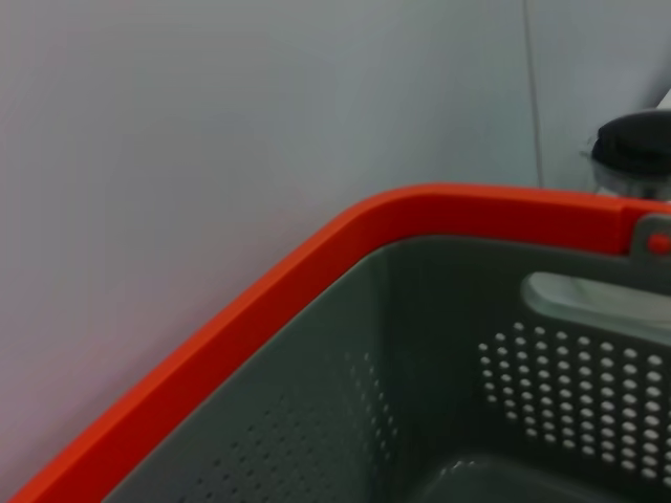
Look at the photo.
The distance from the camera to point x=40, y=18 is 20.7 cm.
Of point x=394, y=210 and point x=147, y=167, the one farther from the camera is point x=394, y=210.
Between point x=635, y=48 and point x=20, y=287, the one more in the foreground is point x=20, y=287.
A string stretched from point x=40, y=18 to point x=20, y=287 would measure 9.0 cm.
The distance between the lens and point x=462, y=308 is 32.5 cm.
